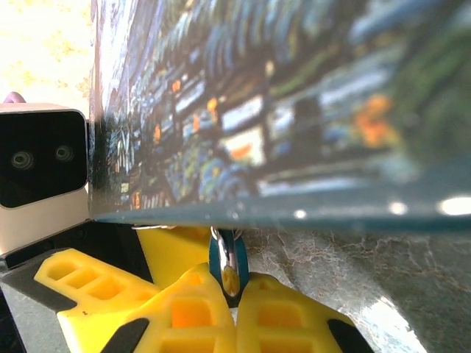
How far across, left or right, is the metal hasp seen at (228, 254) from the jaws?
0.3 cm to the left

I'd like to know the vertical offset, gripper frame, from my fingers' line to the metal hasp seen at (228, 254).
1.7 cm up

